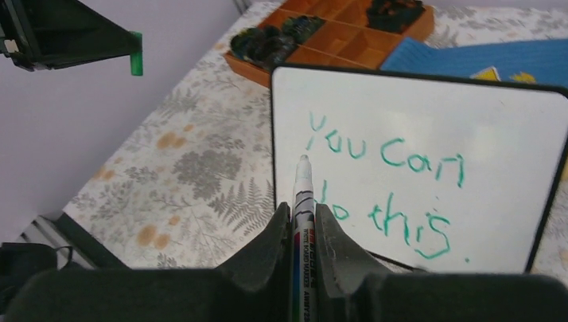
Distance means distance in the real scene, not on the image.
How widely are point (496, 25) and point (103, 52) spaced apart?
1.960 feet

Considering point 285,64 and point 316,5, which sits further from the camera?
point 316,5

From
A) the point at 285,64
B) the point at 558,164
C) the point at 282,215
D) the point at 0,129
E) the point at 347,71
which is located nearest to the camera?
the point at 282,215

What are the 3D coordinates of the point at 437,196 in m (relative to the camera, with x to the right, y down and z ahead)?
(0.151, 0.035, 0.328)

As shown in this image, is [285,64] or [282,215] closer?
[282,215]

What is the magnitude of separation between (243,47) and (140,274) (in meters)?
0.74

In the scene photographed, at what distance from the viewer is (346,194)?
39.1 cm

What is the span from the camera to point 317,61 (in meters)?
0.66

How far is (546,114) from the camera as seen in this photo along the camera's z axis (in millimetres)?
251

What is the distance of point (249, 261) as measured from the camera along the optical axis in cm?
8.3

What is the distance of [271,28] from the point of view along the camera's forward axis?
69.1cm

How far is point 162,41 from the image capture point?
2.814 feet

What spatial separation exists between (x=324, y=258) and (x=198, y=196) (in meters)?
0.54

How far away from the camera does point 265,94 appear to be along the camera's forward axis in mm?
699

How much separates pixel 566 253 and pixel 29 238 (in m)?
0.90

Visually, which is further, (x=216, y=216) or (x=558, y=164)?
(x=216, y=216)

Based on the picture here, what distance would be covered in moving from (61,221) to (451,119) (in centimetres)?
74.2

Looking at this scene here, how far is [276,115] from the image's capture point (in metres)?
0.42

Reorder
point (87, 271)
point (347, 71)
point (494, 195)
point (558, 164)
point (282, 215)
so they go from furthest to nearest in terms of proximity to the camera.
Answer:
1. point (347, 71)
2. point (494, 195)
3. point (558, 164)
4. point (282, 215)
5. point (87, 271)

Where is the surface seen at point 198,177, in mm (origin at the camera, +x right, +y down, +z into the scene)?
(-153, 30, 632)

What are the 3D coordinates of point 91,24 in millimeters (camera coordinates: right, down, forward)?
(-165, -117, 308)

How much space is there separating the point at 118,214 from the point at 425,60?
61.0 cm

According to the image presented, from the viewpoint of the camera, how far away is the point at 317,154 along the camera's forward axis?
398 mm
